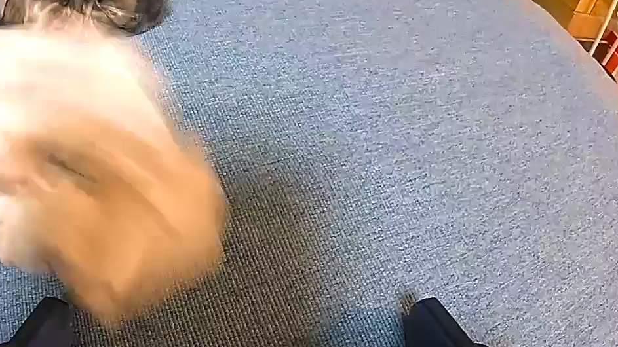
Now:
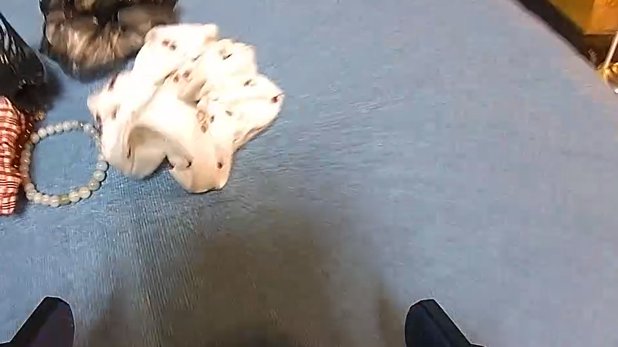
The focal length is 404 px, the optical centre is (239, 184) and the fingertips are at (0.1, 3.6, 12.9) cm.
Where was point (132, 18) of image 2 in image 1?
out of view
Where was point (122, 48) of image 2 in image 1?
[98, 24]
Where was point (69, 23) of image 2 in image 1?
out of view
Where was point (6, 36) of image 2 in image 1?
out of view
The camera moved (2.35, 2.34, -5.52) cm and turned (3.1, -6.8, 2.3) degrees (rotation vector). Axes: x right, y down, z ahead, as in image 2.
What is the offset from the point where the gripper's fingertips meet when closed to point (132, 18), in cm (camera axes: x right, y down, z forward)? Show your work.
Match in image 1: out of view, so can't triangulate
Estimated depth ≈ 23.0 cm
Right of the camera ≈ -6.6 cm
Down from the camera ≈ -10.4 cm
From the fingertips = (right, down, depth) − fingertips = (-6.6, -10.4, 23.0) − (0.1, 3.6, 12.9) = (-6.7, -14.0, 10.1) cm
Between the fingers? no
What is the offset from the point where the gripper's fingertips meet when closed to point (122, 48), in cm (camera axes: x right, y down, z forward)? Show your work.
Match in image 1: (98, 24)
Lens distortion: too large to triangulate
Estimated depth ≈ 23.5 cm
Right of the camera ≈ -7.3 cm
Down from the camera ≈ -8.5 cm
From the fingertips = (right, down, depth) − fingertips = (-7.3, -8.5, 23.5) − (0.1, 3.6, 12.9) = (-7.4, -12.1, 10.6) cm
Between the fingers? no
